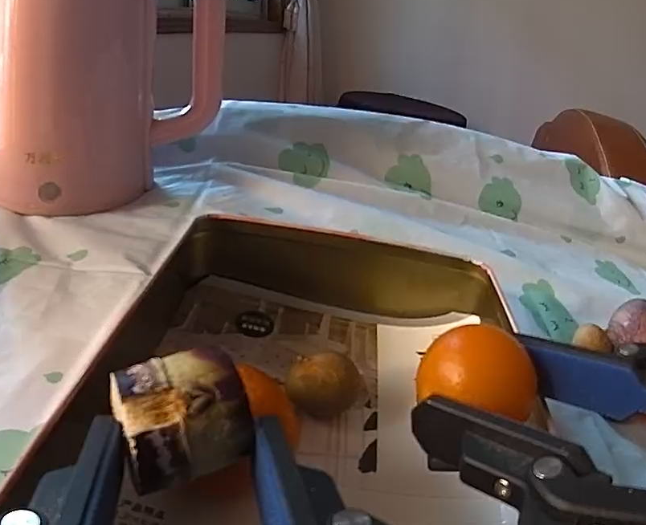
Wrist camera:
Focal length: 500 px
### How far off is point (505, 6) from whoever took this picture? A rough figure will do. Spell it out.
Two hundred fourteen centimetres

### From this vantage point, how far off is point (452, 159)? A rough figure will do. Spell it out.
Forty-five centimetres

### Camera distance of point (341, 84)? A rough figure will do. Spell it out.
Two hundred fifty-five centimetres

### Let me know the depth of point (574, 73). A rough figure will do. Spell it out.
Two hundred fifteen centimetres

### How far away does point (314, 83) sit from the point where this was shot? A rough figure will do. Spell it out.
Two hundred thirty-four centimetres

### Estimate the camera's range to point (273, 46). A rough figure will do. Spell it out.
Two hundred seventeen centimetres

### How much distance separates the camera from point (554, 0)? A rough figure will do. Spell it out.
Two hundred three centimetres

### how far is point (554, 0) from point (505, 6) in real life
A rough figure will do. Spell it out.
Twenty-seven centimetres

